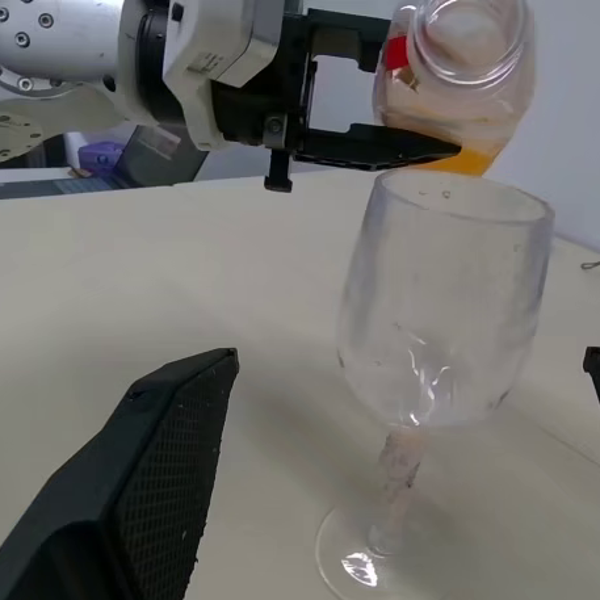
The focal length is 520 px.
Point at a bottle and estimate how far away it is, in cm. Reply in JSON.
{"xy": [454, 78], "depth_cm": 20.4}
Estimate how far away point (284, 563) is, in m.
0.237
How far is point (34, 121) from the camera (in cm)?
24.5
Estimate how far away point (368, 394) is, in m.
0.193
